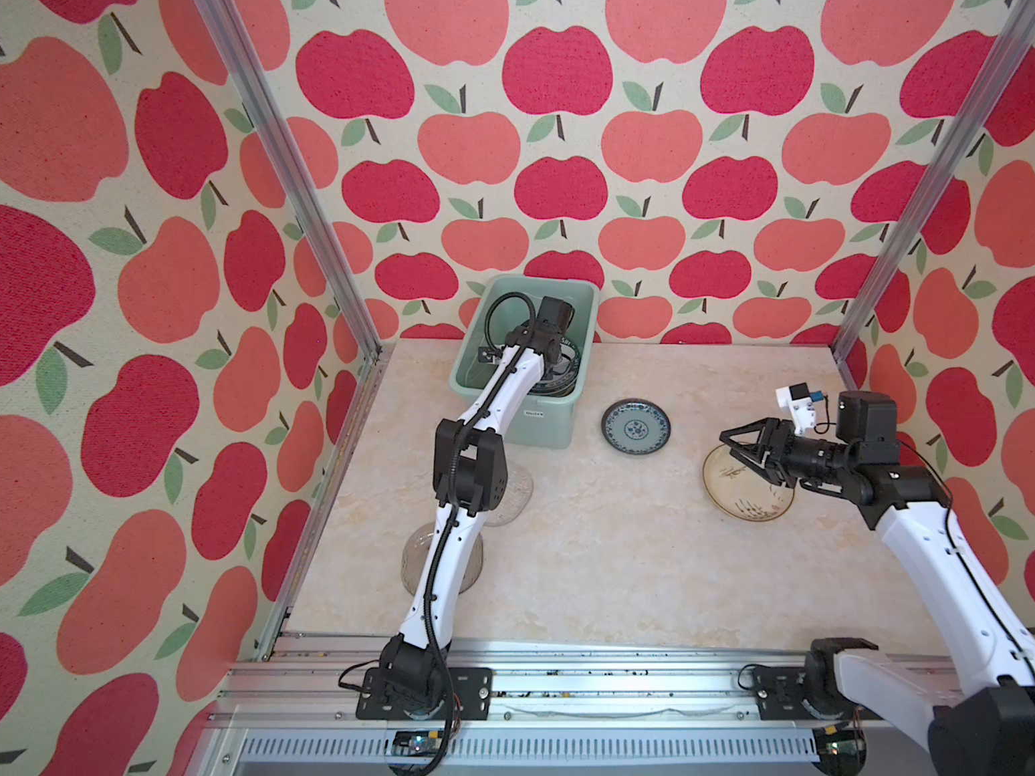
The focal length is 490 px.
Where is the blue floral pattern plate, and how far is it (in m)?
(629, 426), 1.074 m
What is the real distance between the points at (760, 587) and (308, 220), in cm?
109.7
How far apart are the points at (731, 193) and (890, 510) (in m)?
0.696
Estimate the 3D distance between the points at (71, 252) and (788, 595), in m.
1.092
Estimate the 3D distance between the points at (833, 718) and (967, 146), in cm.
97.1
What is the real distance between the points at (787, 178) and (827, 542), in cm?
70.1
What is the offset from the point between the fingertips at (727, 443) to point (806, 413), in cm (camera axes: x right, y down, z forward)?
10.4, -4.8, -4.1
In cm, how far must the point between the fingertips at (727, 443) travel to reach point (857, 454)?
19.5
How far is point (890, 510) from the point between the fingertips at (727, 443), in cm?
25.8
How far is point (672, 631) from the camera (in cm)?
81.7
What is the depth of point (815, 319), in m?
1.207
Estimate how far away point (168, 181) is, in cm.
64.7
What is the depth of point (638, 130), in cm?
89.8
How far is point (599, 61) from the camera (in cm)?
81.8
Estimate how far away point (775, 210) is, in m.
1.007
